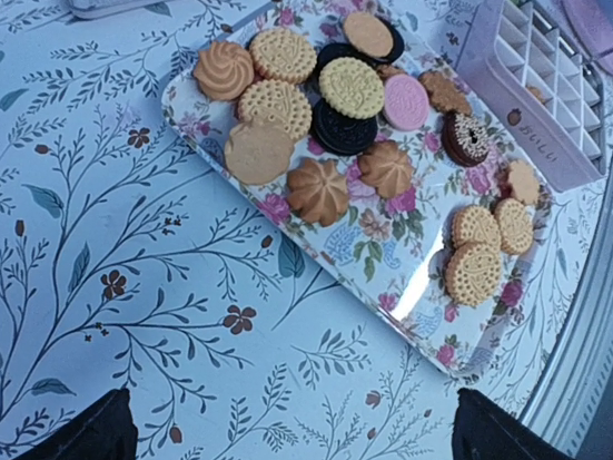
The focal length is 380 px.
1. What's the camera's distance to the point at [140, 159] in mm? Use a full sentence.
Measured from the camera, the point at [140, 159] is 212 mm away.
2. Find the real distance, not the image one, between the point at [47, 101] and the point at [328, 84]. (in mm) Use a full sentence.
Between the point at [47, 101] and the point at [328, 84], the distance is 187 mm.
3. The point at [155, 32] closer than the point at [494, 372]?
yes
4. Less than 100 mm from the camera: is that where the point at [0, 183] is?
no
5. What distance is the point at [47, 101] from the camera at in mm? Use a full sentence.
The point at [47, 101] sits 195 mm from the camera.
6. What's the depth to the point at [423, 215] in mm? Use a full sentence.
Seen from the camera, the point at [423, 215] lies at a depth of 268 mm.
